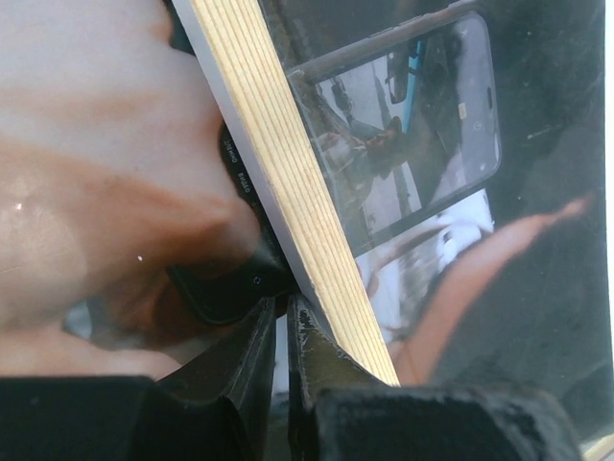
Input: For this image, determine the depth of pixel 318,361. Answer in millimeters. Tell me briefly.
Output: Looking through the camera, pixel 318,361 is about 85 millimeters away.
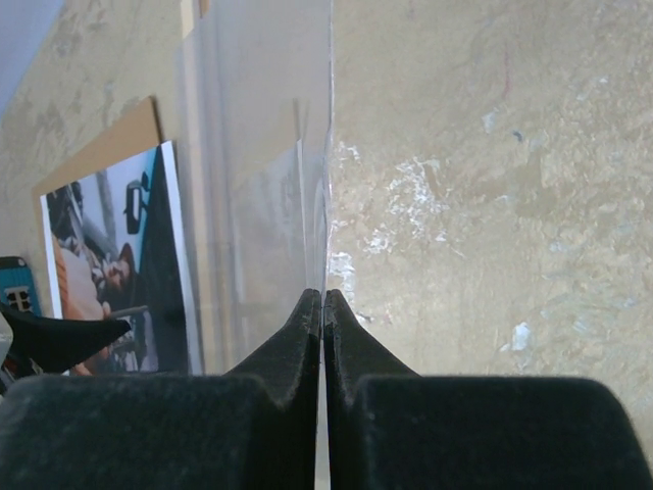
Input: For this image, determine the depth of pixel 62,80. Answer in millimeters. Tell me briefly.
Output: Looking through the camera, pixel 62,80 is about 530 millimeters away.
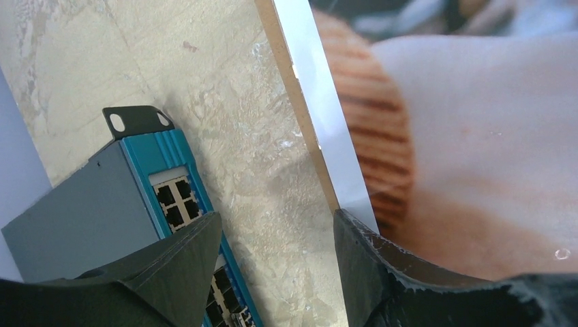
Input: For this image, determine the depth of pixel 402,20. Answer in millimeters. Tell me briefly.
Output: Looking through the camera, pixel 402,20 is about 116 millimeters away.
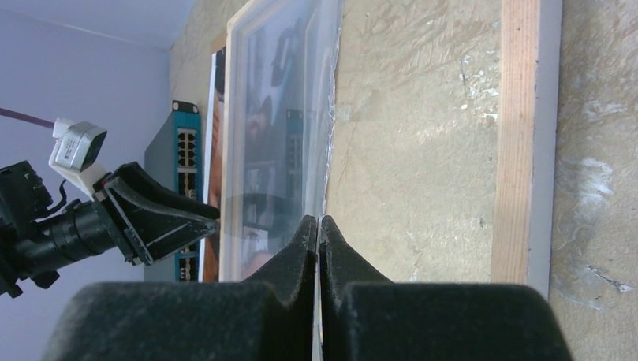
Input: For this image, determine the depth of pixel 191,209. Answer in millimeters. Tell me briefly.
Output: Looking through the camera, pixel 191,209 is about 390 millimeters away.
